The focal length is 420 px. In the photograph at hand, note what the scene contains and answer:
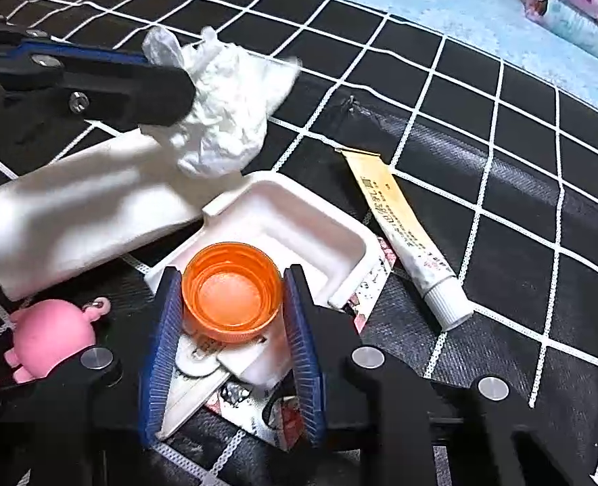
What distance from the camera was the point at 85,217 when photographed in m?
0.124

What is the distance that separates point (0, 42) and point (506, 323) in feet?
0.641

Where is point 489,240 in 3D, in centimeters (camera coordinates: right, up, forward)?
(8.2, -0.1, 16.6)

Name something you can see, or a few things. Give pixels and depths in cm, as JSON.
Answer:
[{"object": "orange bottle cap", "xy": [232, 292], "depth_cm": 12.0}, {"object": "white tray", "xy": [295, 216], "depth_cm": 13.6}, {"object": "pink toy", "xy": [47, 338], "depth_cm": 10.8}, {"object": "ointment tube", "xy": [406, 231], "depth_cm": 15.7}, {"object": "black checked cover", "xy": [545, 214], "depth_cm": 17.7}, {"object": "white foam block", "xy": [86, 214], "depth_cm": 12.5}]

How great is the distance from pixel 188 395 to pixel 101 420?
5.3cm

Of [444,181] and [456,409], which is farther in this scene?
[444,181]

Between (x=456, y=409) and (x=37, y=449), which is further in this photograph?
(x=456, y=409)

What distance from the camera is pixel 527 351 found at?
14.0 cm

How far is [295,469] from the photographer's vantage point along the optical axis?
114 mm

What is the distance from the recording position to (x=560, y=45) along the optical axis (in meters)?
0.887

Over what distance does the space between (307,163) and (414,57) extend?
0.122m

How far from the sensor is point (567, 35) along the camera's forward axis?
0.907 m

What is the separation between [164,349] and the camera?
0.088 m

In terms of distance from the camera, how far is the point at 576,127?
219 millimetres

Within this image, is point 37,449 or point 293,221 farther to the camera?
point 293,221

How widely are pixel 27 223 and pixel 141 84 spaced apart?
0.062 meters

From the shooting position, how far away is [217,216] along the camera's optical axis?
0.427 feet

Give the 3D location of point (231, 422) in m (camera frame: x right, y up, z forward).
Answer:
(-0.018, -0.055, 0.117)
